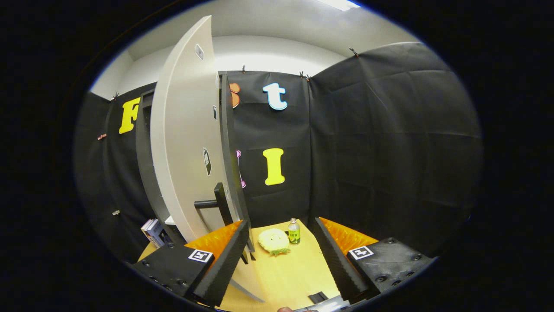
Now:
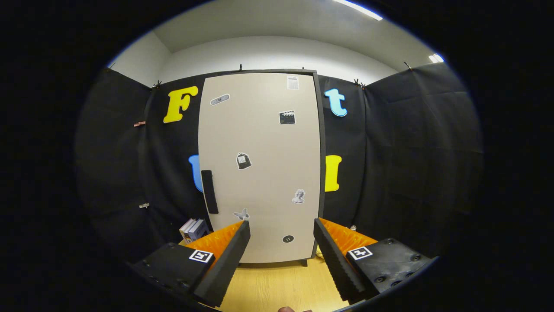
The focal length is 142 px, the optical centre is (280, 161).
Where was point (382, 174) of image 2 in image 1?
[328, 164]
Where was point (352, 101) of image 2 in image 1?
[295, 93]
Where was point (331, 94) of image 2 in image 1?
[270, 88]
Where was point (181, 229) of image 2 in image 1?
[142, 228]
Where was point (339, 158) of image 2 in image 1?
[281, 151]
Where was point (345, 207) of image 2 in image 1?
[296, 199]
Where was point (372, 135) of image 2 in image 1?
[316, 125]
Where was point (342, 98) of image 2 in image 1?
[282, 91]
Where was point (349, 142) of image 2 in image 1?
[292, 134]
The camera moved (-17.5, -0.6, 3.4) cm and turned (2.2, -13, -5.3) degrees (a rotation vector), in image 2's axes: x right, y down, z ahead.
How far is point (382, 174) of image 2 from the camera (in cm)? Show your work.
Same point in image 1: (328, 164)
Lens distortion: too large to triangulate
Depth by eye ≈ 77.7 cm
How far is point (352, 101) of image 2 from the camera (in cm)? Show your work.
Same point in image 1: (295, 93)
Lens distortion: too large to triangulate
Depth by eye ≈ 87.9 cm
